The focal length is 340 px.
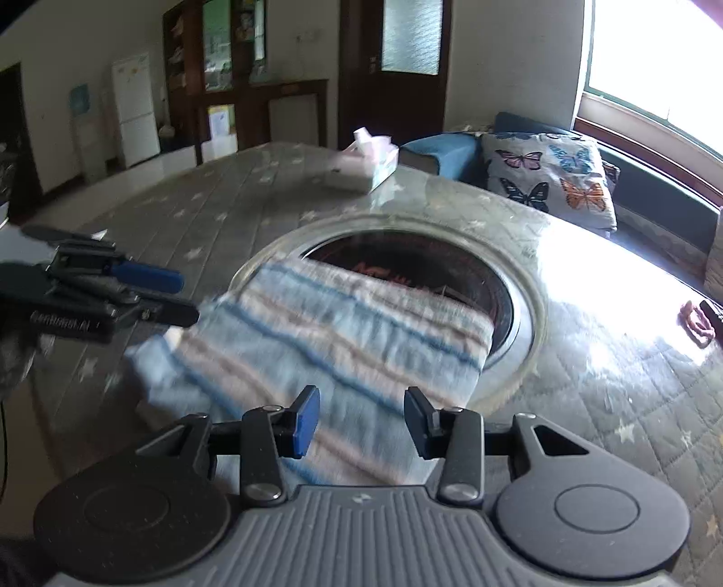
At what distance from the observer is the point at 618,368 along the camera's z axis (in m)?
0.248

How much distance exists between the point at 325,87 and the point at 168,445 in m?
2.710

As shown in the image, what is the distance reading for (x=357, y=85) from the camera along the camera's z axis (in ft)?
6.991

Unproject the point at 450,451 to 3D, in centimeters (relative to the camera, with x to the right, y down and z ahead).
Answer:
(2.1, 3.2, 7.2)

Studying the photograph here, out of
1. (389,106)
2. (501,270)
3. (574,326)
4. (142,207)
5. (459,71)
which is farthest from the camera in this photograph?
(389,106)

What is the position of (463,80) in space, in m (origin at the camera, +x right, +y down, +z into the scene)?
(0.609, -1.381, 1.577)

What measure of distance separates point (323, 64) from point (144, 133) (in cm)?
250.8

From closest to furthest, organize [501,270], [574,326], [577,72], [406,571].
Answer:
1. [406,571]
2. [574,326]
3. [501,270]
4. [577,72]

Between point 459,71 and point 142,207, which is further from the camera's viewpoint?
point 459,71

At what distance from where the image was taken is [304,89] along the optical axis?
2045mm

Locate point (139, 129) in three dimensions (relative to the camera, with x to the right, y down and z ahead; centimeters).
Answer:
(-261.7, -217.0, 287.8)

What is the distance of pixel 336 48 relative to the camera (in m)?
1.889

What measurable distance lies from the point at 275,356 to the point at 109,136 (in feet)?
14.695

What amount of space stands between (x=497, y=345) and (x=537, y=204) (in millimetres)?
1232

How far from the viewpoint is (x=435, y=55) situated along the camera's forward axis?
1787 millimetres

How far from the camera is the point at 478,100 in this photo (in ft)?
5.244

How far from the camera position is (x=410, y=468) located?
171 millimetres

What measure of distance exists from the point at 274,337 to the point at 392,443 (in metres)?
0.112

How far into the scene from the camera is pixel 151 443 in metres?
0.067

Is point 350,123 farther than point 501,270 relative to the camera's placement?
Yes

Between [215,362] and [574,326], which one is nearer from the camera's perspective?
[215,362]

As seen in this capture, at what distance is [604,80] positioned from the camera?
1.456 meters

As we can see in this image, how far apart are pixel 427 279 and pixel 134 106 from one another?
4262 mm
